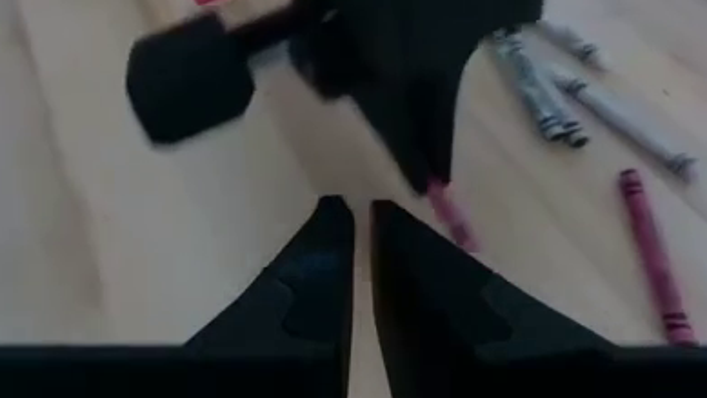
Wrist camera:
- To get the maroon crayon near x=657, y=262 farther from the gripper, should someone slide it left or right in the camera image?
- Right
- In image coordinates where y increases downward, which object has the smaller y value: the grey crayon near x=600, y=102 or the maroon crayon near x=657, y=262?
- The grey crayon
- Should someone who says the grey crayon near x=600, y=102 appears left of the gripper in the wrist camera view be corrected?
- Yes
